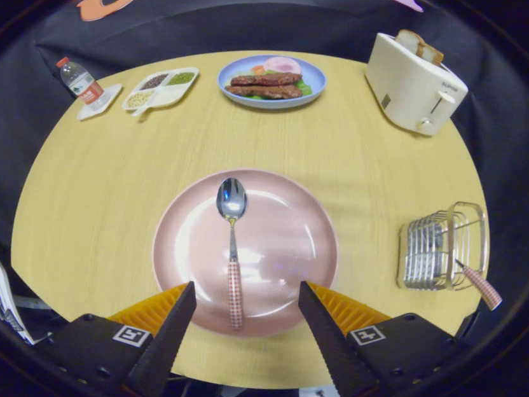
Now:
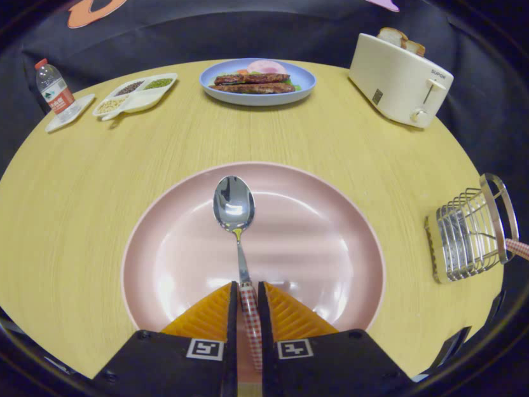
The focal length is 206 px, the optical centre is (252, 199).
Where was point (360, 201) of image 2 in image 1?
[340, 205]
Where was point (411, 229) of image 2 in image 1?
[383, 235]
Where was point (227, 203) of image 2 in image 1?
[228, 199]
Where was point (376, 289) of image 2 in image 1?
[331, 279]
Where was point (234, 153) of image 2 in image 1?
[242, 156]
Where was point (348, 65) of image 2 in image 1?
[366, 61]
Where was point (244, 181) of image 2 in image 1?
[242, 182]
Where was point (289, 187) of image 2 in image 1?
[279, 190]
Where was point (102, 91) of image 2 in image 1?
[129, 80]
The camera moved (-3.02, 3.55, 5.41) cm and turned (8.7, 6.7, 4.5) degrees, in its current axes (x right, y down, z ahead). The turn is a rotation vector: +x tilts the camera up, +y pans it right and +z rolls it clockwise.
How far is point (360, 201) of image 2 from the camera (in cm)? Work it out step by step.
Same point in image 1: (340, 205)
Lens distortion: too large to triangulate
Depth ≈ 19.4 cm
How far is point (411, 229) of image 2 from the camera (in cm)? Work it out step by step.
Same point in image 1: (383, 235)
Lens distortion: too large to triangulate
Depth ≈ 17.5 cm
